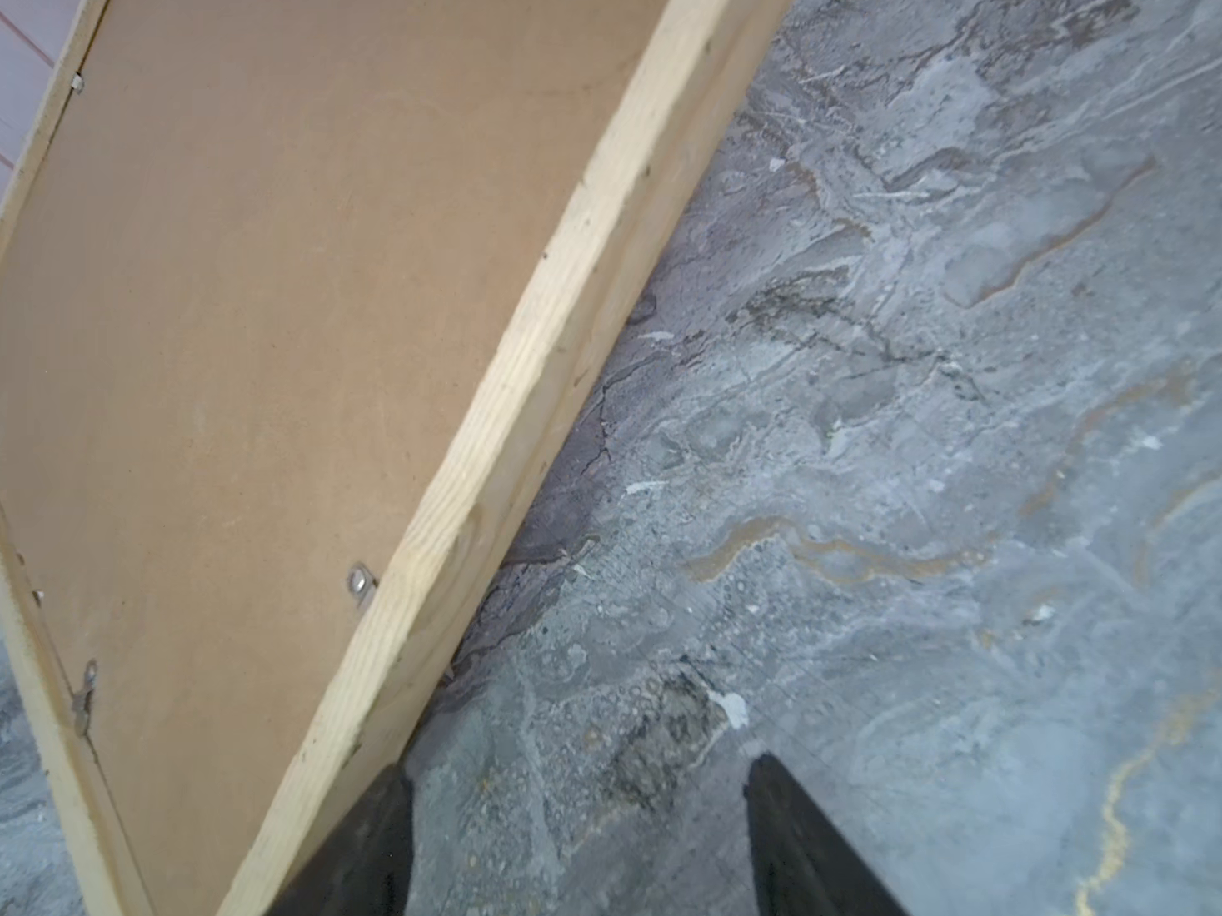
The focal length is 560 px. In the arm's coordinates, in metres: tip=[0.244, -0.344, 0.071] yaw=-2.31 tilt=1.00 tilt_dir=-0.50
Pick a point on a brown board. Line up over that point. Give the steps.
Brown board: pixel (351, 190)
Where the gripper would land: (654, 794)
Error right in the picture ≈ -0.060 m
Error up in the picture ≈ 0.146 m
Picture right, in the arm's axes = (cos(yaw), sin(yaw)) = (cos(-2.31), sin(-2.31)) = (-0.674, -0.739)
Picture up, in the arm's axes = (-sin(yaw), cos(yaw)) = (0.739, -0.674)
Move = error right × picture right + error up × picture up = -0.060 × (-0.674, -0.739) + 0.146 × (0.739, -0.674) = (0.148, -0.054) m
Goal = tip + move = (0.244, -0.344) + (0.148, -0.054) = (0.392, -0.398) m
Length of the move = √(0.148² + (-0.054)²) = 0.158 m
Lined up before moving (within 0.02 m)? 0.158 ≥ 0.02, so no
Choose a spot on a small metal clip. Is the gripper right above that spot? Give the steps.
Small metal clip: pixel (90, 672)
Where the gripper would land: (654, 794)
Error right in the picture ≈ -0.209 m
Error up in the picture ≈ 0.039 m
Picture right, in the arm's axes = (cos(yaw), sin(yaw)) = (cos(-2.31), sin(-2.31)) = (-0.674, -0.739)
Picture up, in the arm's axes = (-sin(yaw), cos(yaw)) = (0.739, -0.674)
Move = error right × picture right + error up × picture up = -0.209 × (-0.674, -0.739) + 0.039 × (0.739, -0.674) = (0.170, 0.128) m
Goal = tip + move = (0.244, -0.344) + (0.170, 0.128) = (0.414, -0.216) m
Length of the move = √(0.170² + 0.128²) = 0.213 m
Lined up (within 0.02 m)? 0.213 ≥ 0.02, so no
